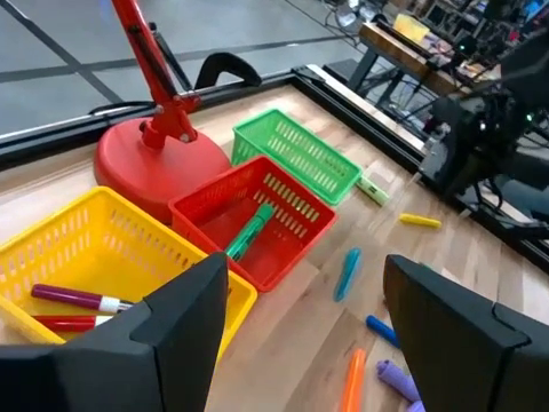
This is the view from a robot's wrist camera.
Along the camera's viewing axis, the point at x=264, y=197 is 0.435 meters out.
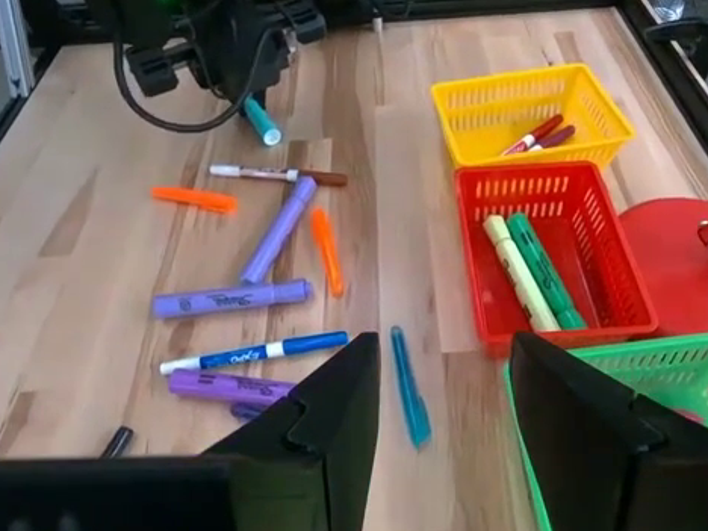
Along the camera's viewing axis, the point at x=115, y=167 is 0.518 meters out.
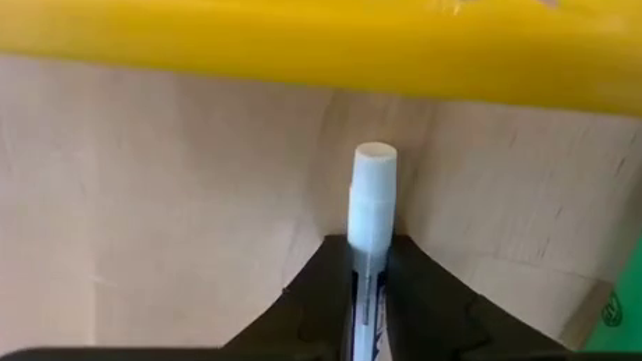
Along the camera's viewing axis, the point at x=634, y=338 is 0.093 meters out.
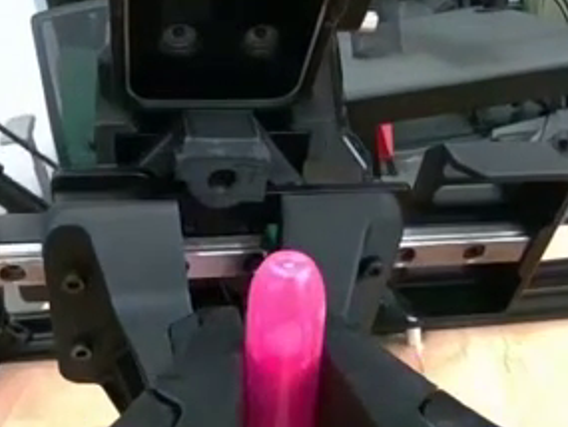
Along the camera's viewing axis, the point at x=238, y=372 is 0.079 meters out.
